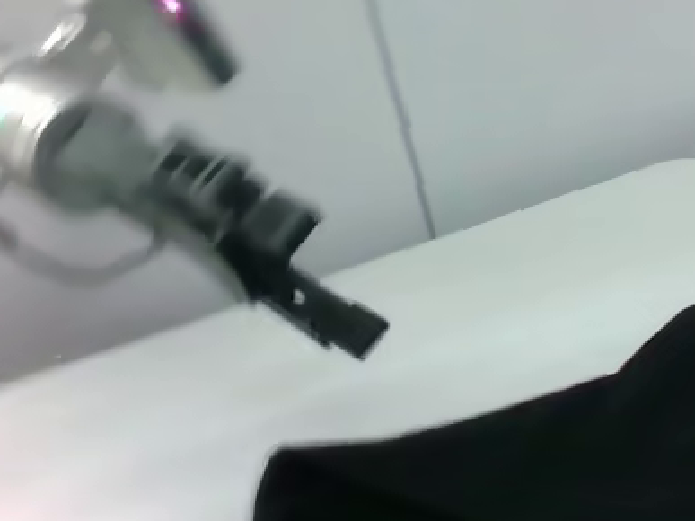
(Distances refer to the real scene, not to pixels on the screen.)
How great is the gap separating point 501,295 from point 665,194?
6.82 inches

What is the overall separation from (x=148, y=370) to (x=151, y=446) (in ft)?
0.36

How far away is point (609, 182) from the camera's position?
31.52 inches

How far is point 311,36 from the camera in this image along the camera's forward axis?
2.561 feet

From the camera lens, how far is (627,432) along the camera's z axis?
450 mm

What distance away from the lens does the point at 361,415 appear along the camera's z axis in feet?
1.78

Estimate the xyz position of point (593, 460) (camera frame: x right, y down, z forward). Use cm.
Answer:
(10.0, 8.1, 44.0)

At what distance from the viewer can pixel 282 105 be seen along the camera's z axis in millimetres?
791

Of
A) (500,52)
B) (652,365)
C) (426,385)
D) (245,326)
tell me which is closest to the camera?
(652,365)

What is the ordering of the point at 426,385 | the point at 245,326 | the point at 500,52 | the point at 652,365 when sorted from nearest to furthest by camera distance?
the point at 652,365 → the point at 426,385 → the point at 245,326 → the point at 500,52

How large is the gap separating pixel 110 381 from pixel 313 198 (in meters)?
0.22

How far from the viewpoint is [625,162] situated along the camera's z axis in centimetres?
85.6

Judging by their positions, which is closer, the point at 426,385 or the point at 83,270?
the point at 426,385

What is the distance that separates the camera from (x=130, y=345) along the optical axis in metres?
0.73

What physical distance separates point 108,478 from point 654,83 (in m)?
0.52

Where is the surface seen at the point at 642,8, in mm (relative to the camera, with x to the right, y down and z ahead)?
(226, -194, 820)

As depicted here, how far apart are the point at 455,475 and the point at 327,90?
0.41 meters

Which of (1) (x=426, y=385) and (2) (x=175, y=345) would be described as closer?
(1) (x=426, y=385)

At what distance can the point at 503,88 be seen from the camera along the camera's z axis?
81.9cm

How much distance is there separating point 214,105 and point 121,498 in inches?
13.37

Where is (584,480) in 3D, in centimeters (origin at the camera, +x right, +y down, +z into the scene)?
(9.3, 8.7, 42.8)

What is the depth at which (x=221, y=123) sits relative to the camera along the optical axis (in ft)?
2.58

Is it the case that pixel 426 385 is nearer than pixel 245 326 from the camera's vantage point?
Yes
